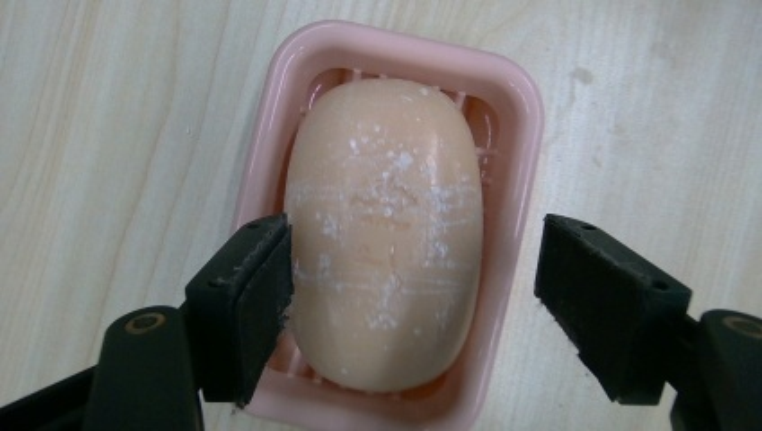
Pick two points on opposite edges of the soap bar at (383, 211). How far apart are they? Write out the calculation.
Actual span ≈ 8.8 cm
Edge pixels: (383, 79), (383, 390)
Span in pixels = 390 - 79 = 311 px
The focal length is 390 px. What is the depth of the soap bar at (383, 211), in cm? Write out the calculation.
Distance from the camera = focal length · actual span / span in pixels = 390 · 8.8 / 311 = 11.0 cm
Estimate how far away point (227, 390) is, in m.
0.069
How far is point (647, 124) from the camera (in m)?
0.148
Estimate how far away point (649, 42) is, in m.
0.148
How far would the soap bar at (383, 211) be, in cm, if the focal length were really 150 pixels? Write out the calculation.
Distance from the camera = focal length · actual span / span in pixels = 150 · 8.8 / 311 = 4.2 cm
